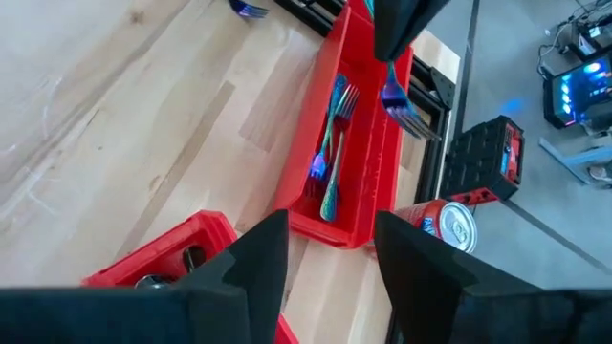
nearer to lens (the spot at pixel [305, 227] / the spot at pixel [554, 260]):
the spot at pixel [305, 227]
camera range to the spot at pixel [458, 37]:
251.8 cm
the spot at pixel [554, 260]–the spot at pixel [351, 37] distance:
265.3 cm
